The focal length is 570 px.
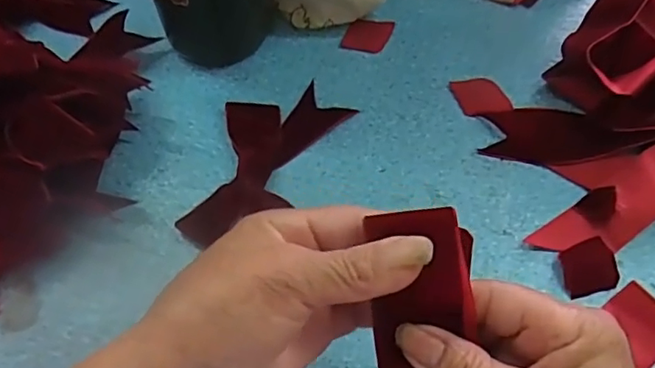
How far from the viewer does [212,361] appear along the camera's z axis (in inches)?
7.80

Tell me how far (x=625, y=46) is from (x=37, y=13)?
1.496 feet

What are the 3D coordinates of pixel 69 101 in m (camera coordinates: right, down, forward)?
(-0.163, -0.052, 0.361)

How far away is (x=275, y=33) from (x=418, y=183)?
17.5 centimetres

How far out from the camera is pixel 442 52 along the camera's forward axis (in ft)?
1.45

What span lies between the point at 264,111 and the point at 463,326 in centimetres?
22.9

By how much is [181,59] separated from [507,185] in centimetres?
26.2

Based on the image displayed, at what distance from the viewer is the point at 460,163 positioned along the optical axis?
1.272ft

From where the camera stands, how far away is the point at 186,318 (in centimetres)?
19.9

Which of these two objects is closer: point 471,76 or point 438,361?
point 438,361

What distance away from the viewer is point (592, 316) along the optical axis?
219mm

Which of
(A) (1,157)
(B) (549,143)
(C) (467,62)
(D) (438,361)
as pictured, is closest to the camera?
(D) (438,361)

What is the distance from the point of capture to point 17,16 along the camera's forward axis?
0.46m

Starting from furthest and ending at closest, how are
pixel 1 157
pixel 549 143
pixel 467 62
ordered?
pixel 467 62, pixel 549 143, pixel 1 157

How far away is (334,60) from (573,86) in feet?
0.58

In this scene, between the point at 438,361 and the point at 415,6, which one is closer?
the point at 438,361

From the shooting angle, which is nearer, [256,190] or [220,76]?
[256,190]

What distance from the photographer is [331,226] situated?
0.24 metres

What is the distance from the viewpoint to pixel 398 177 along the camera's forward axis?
0.39 m

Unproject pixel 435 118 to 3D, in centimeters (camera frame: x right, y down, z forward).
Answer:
(7.7, -4.7, 40.8)

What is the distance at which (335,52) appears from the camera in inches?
17.53

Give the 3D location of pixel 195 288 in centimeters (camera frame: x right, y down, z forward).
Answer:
(-4.8, 3.8, 20.6)

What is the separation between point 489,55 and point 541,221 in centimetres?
14.5
